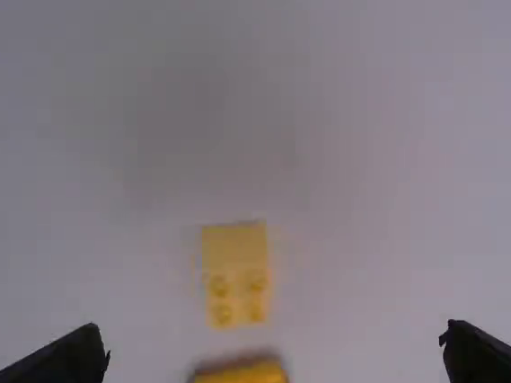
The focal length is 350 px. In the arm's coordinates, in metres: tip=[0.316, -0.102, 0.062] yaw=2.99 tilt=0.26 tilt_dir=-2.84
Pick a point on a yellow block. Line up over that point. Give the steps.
Yellow block: at (235, 275)
Where the gripper would land: (234, 226)
Offset right in the image ≈ -0.002 m
Offset up in the image ≈ -0.020 m
Image right, in the arm's axes = (cos(yaw), sin(yaw)) = (cos(2.99), sin(2.99)) = (-0.989, 0.151)
Image up, in the arm's axes = (-sin(yaw), cos(yaw)) = (-0.151, -0.989)
Move = offset right × image right + offset up × image up = -0.002 × (-0.989, 0.151) + (-0.020) × (-0.151, -0.989) = (0.005, 0.019) m
Goal = tip + move = (0.316, -0.102) + (0.005, 0.019) = (0.321, -0.083) m
Distance to move = √(0.005² + 0.019²) = 0.01965 m
Already lined up (within 0.02 m)? 0.01965 < 0.02, so yes
